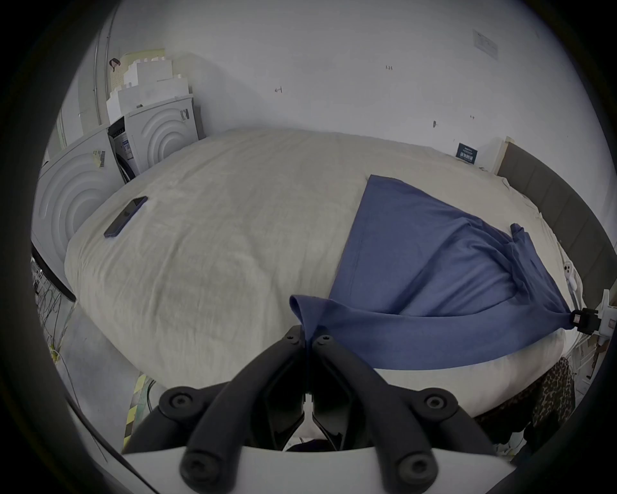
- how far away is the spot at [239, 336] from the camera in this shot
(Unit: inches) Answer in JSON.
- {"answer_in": 7.0}
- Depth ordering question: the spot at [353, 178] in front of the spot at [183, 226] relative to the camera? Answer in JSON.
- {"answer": false}
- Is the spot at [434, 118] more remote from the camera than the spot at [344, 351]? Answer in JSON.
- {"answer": true}
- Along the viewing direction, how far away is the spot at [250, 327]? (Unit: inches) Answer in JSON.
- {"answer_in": 7.3}
